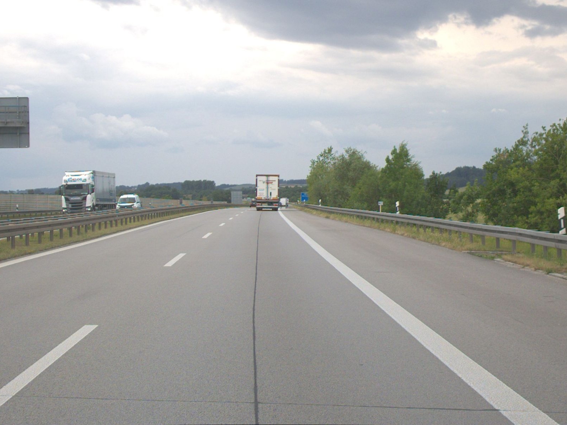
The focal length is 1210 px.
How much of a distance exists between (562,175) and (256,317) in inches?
1170

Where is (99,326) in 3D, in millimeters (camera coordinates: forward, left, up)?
(13768, 2098, -1283)

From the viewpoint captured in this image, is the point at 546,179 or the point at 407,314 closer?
the point at 407,314

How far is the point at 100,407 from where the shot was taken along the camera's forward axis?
8.54 metres

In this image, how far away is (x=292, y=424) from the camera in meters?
7.99

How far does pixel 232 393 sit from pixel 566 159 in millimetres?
35334

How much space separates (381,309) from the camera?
642 inches

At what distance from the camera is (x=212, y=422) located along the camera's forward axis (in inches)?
317

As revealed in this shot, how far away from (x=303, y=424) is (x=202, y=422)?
663mm

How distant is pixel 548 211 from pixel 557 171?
1511 millimetres

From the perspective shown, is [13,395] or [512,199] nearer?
[13,395]

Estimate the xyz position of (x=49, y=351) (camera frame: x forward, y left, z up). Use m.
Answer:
(11.59, 2.24, -1.32)

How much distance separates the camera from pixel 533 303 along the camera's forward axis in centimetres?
1749

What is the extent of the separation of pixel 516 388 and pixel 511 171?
35.0 metres

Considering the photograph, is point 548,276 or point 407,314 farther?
point 548,276

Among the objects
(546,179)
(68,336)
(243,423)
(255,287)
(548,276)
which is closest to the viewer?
(243,423)

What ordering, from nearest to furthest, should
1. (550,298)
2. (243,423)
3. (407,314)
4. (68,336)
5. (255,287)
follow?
(243,423) → (68,336) → (407,314) → (550,298) → (255,287)

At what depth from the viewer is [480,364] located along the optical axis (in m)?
11.1

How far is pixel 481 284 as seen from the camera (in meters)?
21.1

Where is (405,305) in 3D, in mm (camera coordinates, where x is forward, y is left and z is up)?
(16828, -1685, -1284)

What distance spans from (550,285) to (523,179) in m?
22.7

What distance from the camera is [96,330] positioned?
523 inches

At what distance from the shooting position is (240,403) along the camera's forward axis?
348 inches
